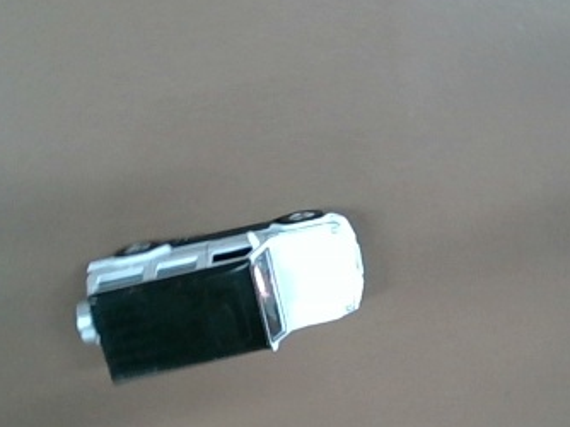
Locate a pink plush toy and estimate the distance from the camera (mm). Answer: I can't spot any pink plush toy.
